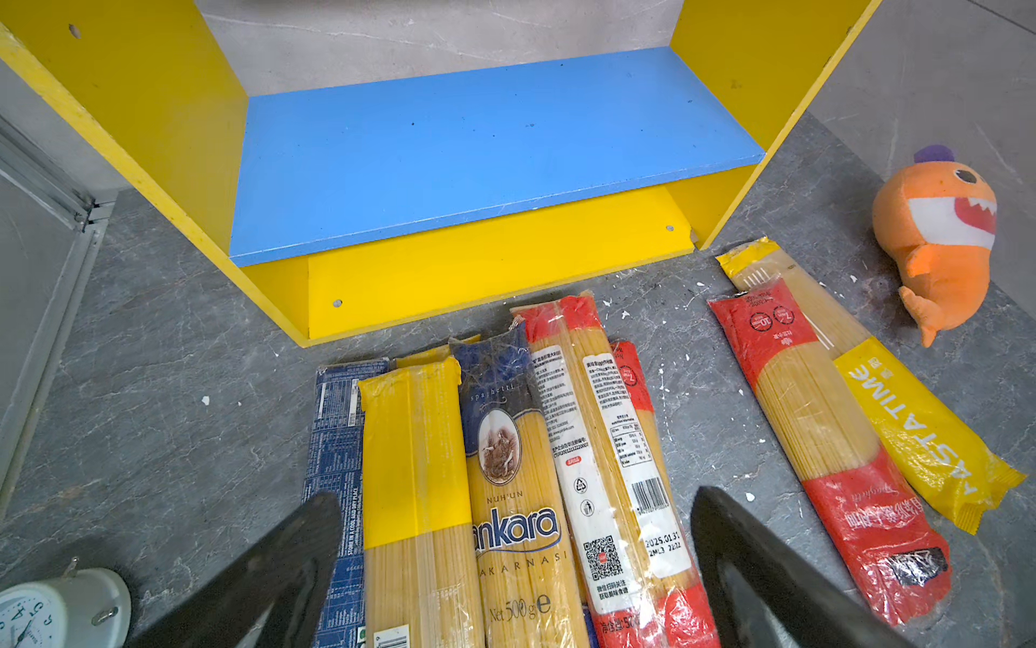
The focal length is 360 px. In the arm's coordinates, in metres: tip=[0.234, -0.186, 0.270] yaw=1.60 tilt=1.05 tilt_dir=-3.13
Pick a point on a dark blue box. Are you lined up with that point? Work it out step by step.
Dark blue box: pixel (336, 449)
Spot straight below the gripper: (504, 547)
Error right in the image ≈ -0.144 m
Error up in the image ≈ 0.069 m
Image right, in the arm's axes = (cos(yaw), sin(yaw)) = (cos(1.60), sin(1.60)) = (-0.029, 1.000)
Image up, in the arm's axes = (-sin(yaw), cos(yaw)) = (-1.000, -0.029)
Move = error right × image right + error up × image up = -0.144 × (-0.029, 1.000) + 0.069 × (-1.000, -0.029) = (-0.065, -0.146) m
Target = tip + move = (0.234, -0.186) + (-0.065, -0.146) = (0.169, -0.332) m
Distance to move = √((-0.065)² + (-0.146)²) = 0.160 m
Lined up (within 0.02 m)? 0.160 ≥ 0.02, so no
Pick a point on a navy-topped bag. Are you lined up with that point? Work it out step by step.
Navy-topped bag: pixel (516, 505)
Spot straight below the gripper: (504, 547)
Error right in the image ≈ 0.009 m
Error up in the image ≈ 0.026 m
Image right, in the arm's axes = (cos(yaw), sin(yaw)) = (cos(1.60), sin(1.60)) = (-0.029, 1.000)
Image up, in the arm's axes = (-sin(yaw), cos(yaw)) = (-1.000, -0.029)
Move = error right × image right + error up × image up = 0.009 × (-0.029, 1.000) + 0.026 × (-1.000, -0.029) = (-0.026, 0.008) m
Target = tip + move = (0.234, -0.186) + (-0.026, 0.008) = (0.208, -0.178) m
Distance to move = √((-0.026)² + 0.008²) = 0.027 m
Lined up (within 0.02 m)? 0.027 ≥ 0.02, so no
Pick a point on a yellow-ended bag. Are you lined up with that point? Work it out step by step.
Yellow-ended bag: pixel (414, 459)
Spot straight below the gripper: (504, 547)
Error right in the image ≈ -0.072 m
Error up in the image ≈ 0.056 m
Image right, in the arm's axes = (cos(yaw), sin(yaw)) = (cos(1.60), sin(1.60)) = (-0.029, 1.000)
Image up, in the arm's axes = (-sin(yaw), cos(yaw)) = (-1.000, -0.029)
Move = error right × image right + error up × image up = -0.072 × (-0.029, 1.000) + 0.056 × (-1.000, -0.029) = (-0.054, -0.074) m
Target = tip + move = (0.234, -0.186) + (-0.054, -0.074) = (0.180, -0.260) m
Distance to move = √((-0.054)² + (-0.074)²) = 0.092 m
Lined up (within 0.02 m)? 0.092 ≥ 0.02, so no
